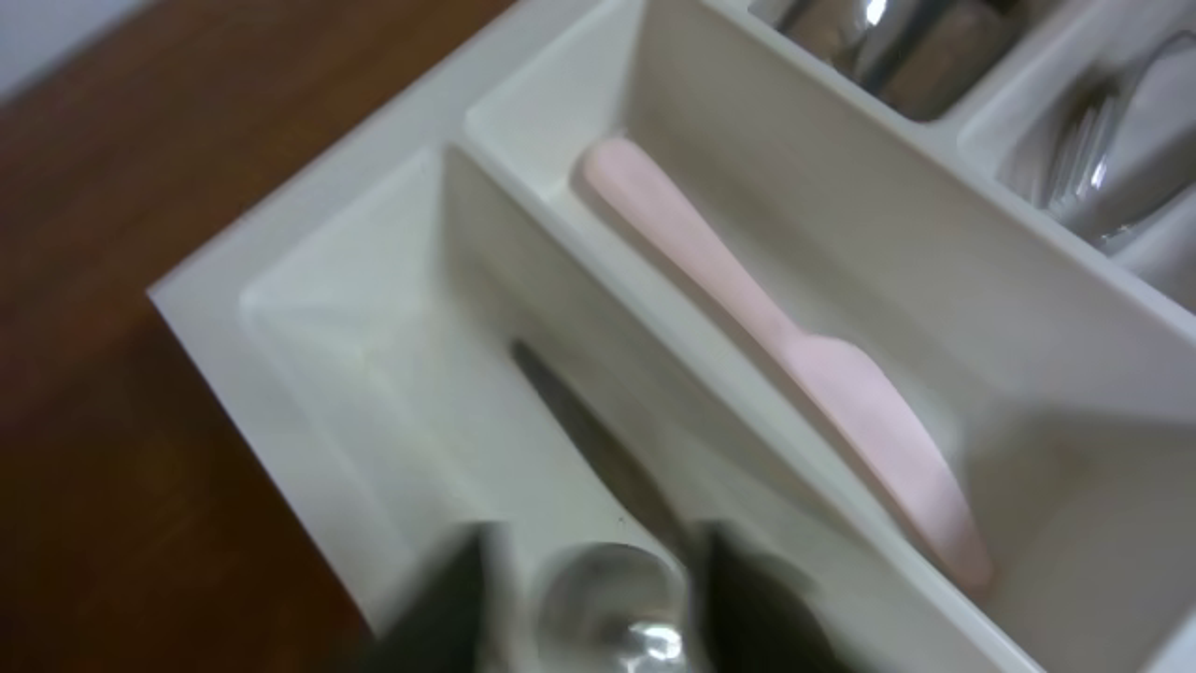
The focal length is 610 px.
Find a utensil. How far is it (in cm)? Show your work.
Position in the image: (841, 391)
Edge pixels: (610, 140), (986, 550)
Size in the image = √((986 − 610)² + (550 − 140)²) = 556 px
True size ≈ 17.1 cm
Depth = focal length × true size ÷ size in the image = 610 × 17.1 ÷ 556 = 18.8 cm
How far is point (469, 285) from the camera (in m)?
0.204
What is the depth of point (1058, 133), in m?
0.193
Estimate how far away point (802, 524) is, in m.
0.147
